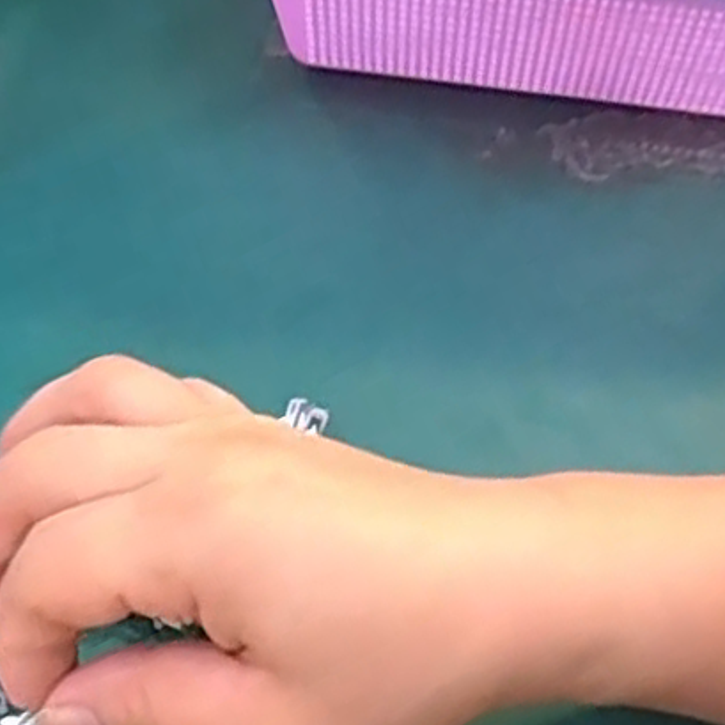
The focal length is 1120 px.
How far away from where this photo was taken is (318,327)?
0.357m

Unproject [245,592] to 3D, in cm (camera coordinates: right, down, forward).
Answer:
(-2.1, 4.2, 20.5)

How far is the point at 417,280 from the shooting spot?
0.370 m

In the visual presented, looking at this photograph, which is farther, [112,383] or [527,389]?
[527,389]

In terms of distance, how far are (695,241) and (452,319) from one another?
0.307 ft

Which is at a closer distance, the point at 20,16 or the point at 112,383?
the point at 112,383

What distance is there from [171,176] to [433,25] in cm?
10.8

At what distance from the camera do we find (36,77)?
428 millimetres

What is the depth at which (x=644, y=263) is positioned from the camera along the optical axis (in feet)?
1.236

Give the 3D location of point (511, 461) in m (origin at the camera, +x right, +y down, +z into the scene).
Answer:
(0.044, 0.029, 0.328)

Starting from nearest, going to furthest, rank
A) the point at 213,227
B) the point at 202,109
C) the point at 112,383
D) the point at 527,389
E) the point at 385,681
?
the point at 385,681 → the point at 112,383 → the point at 527,389 → the point at 213,227 → the point at 202,109

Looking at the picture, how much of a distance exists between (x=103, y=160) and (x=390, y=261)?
0.109 meters

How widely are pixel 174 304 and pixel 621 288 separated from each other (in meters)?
0.146

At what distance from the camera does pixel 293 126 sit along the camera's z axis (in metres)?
0.416

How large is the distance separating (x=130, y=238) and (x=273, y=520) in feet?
0.628

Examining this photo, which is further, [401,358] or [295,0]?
[295,0]

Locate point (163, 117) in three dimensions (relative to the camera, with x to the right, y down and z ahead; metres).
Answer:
(-0.072, -0.089, 0.414)

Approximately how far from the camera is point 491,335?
35.4 cm

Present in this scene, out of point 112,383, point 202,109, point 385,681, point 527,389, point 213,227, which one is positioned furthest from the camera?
point 202,109

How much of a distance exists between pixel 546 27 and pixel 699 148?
74 millimetres

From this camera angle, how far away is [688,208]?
39.5 cm

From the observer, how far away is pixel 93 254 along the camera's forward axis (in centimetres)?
37.1

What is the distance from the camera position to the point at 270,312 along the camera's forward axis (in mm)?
360
